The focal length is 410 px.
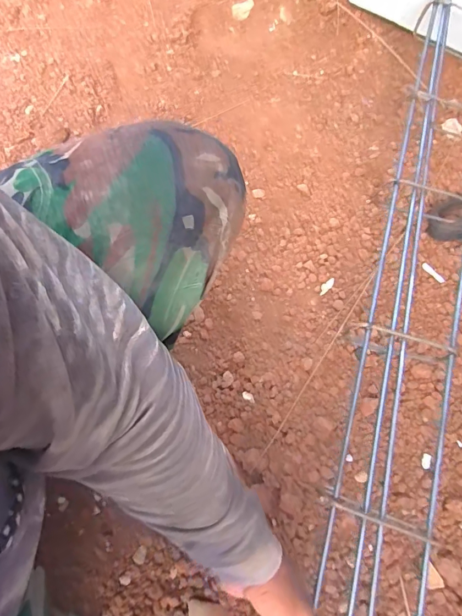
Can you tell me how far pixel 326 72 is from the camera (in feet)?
2.753

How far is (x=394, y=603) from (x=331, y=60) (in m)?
0.979

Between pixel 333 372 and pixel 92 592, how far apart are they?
1.554 ft

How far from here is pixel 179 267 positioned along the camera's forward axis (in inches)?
11.94

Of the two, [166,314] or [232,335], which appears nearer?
[166,314]

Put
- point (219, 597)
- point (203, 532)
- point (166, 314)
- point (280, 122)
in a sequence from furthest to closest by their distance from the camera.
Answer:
point (280, 122) > point (219, 597) > point (203, 532) > point (166, 314)

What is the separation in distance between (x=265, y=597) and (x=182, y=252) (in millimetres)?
376

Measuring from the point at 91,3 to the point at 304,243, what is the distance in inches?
32.43

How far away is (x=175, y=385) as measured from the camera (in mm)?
307

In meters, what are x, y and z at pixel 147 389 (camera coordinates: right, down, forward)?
(-0.058, 0.054, 0.288)

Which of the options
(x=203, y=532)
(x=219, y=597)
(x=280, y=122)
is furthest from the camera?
(x=280, y=122)

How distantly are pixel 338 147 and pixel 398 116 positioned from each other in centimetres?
15.7

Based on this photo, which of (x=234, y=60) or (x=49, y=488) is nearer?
(x=49, y=488)

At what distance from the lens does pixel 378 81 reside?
841mm

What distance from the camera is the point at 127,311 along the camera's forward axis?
0.274 metres

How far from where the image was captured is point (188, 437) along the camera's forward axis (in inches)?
12.79

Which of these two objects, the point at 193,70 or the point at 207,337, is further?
the point at 193,70

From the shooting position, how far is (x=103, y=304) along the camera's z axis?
0.261 meters

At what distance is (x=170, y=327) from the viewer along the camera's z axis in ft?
1.108

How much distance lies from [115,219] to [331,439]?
0.532 m

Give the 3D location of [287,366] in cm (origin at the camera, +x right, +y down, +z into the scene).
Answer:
(9.2, 9.1, 68.8)

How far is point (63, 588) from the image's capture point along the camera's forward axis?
24.62 inches

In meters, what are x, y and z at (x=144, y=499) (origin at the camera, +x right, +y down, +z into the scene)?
(-0.068, 0.147, 0.341)
